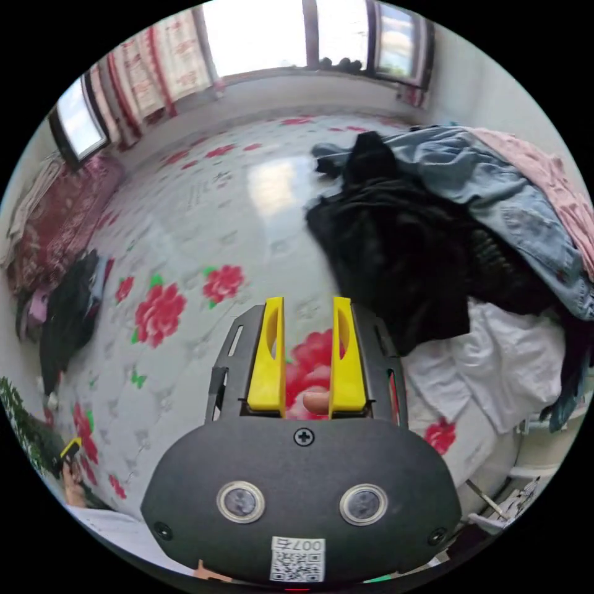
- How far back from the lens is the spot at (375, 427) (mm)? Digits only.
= 43
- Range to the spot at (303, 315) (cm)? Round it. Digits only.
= 21
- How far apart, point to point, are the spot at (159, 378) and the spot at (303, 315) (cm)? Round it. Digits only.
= 23
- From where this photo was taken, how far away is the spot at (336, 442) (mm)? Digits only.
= 41
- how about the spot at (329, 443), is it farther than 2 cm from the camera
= Yes
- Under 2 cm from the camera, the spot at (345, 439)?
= No
